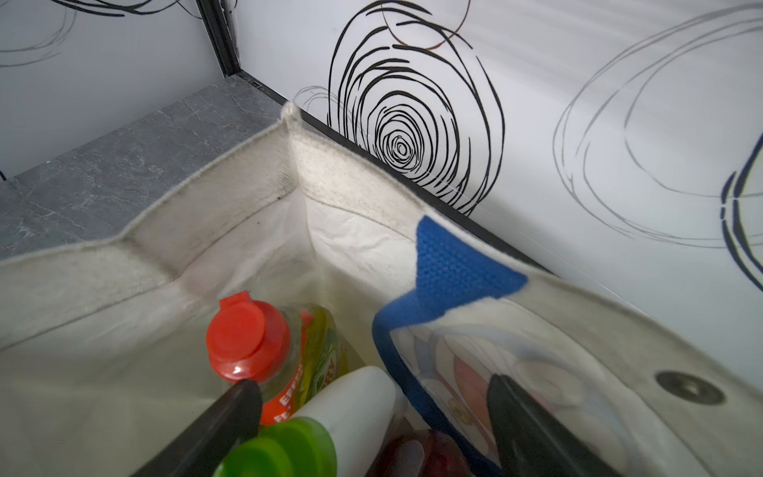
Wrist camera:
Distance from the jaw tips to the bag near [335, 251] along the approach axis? Approx. 65 millimeters.
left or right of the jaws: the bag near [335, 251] Left, I think.
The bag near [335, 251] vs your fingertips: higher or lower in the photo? The bag near [335, 251] is higher in the photo.
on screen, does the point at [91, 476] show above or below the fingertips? The point at [91, 476] appears below the fingertips in the 2D image.
